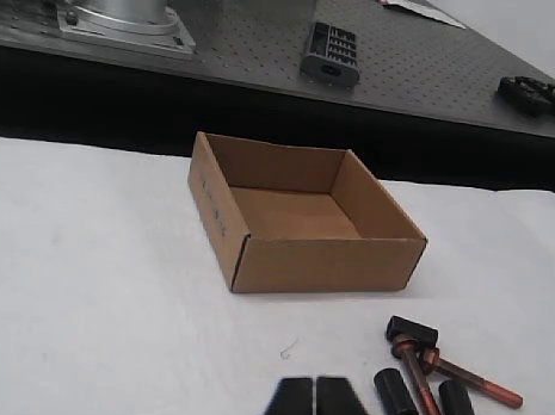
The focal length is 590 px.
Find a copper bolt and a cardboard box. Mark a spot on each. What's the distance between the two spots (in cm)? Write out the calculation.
Copper bolt: pixel (432, 363), depth ~ 39.0 cm
Cardboard box: pixel (300, 220), depth ~ 50.6 cm
Difference across the image ~ 13.6 cm
Depth difference = 50.6 - 39.0 = 11.6 cm
Straight-line distance = sqrt(difference across the image**2 + depth difference**2) = sqrt(13.6**2 + 11.6**2) = 17.9 cm
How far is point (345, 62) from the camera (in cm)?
66.8
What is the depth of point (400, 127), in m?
0.671
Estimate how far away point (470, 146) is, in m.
0.722
